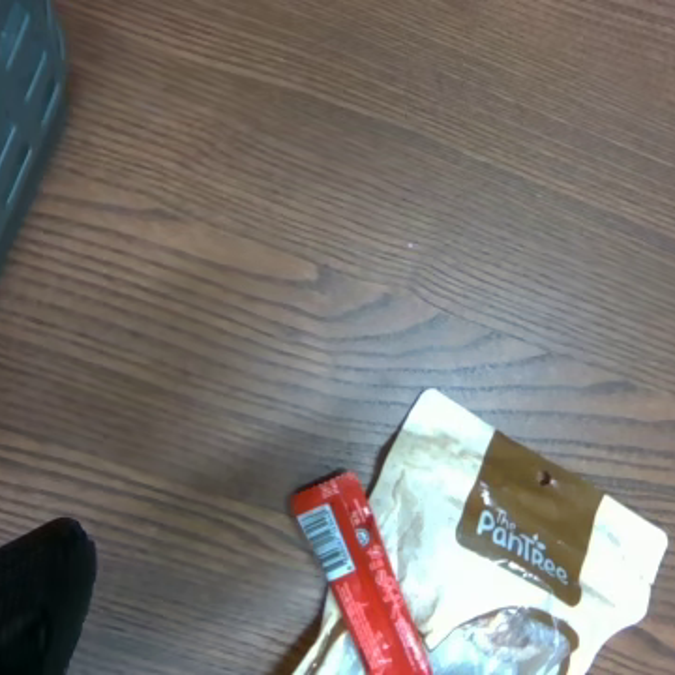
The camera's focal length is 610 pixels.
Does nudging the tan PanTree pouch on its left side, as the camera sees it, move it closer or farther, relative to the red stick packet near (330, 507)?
farther

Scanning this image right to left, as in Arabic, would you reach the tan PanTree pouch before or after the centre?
before

